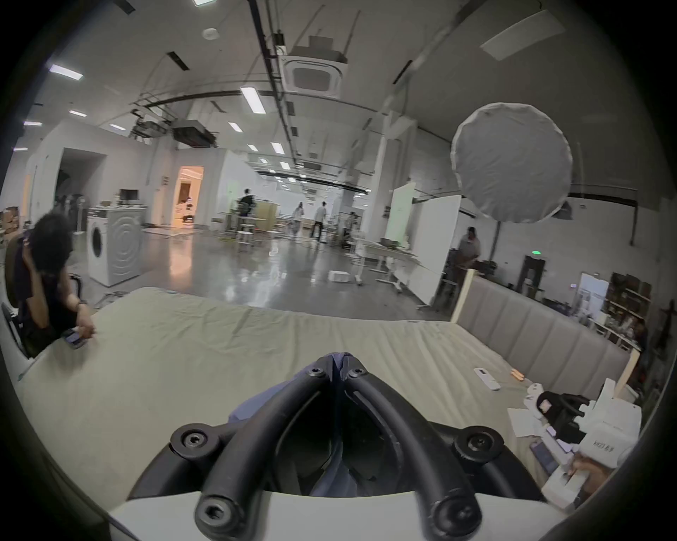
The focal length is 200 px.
> In three-dimensional space, how far apart are pixel (224, 271) and pixel (376, 144)? A rough figure will do.
It comes to 6.2 m.
> What's the length of the vector from pixel (422, 133) to pixel (472, 348)? A rough figure will do.
Around 7.0 m.
> Need depth of pixel (472, 348) from the camera. A rough figure will do.
It's roughly 0.9 m from the lens.
> Range to pixel (213, 396)? A rough figure will do.
About 0.4 m.
> Calculate the distance from pixel (213, 396) to pixel (458, 207). A rough figure will do.
~3.1 m
> In this picture, how far from the camera is pixel (376, 144)? A rough figure will do.
Roughly 6.0 m from the viewpoint.
